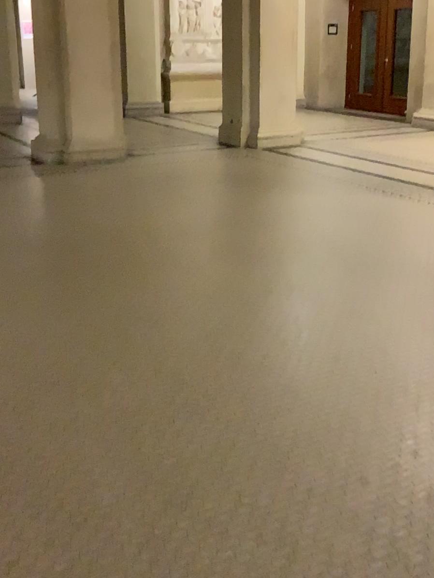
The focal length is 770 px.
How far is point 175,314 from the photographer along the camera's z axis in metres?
4.20

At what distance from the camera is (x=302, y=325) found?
4.04 metres

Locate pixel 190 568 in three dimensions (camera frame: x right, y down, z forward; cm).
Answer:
(-7, 80, 230)

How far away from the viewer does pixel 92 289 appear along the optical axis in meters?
4.58

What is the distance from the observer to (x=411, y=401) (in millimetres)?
3233

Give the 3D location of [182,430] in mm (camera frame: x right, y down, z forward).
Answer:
(-129, 544, 3046)

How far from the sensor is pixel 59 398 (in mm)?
3315

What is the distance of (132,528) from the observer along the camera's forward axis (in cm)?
248

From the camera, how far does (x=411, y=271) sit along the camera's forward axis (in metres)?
4.85

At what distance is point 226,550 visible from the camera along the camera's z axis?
7.78 feet

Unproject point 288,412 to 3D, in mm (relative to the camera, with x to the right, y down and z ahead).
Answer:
(289, 498, 3167)

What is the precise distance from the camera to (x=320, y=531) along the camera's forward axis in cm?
244
